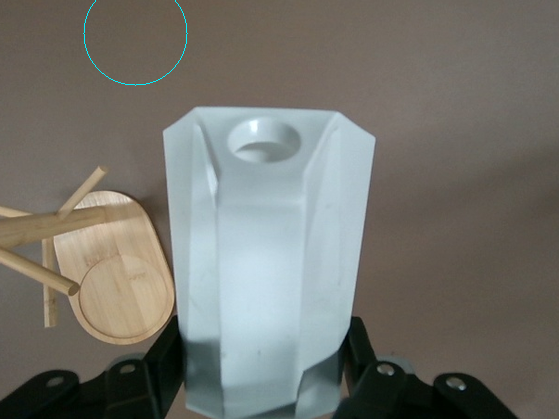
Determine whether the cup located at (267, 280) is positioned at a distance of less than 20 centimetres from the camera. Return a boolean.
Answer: true
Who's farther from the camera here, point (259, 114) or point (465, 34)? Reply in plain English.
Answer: Point (465, 34).
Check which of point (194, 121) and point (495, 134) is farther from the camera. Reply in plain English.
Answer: Point (495, 134) lies farther out.
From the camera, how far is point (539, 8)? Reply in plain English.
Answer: Roughly 58.3 centimetres.
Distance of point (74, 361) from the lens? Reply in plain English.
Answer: It's about 51.5 centimetres away.
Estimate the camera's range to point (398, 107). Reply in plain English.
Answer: It's about 55.9 centimetres away.
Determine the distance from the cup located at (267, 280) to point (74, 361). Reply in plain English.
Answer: It's about 53.9 centimetres.
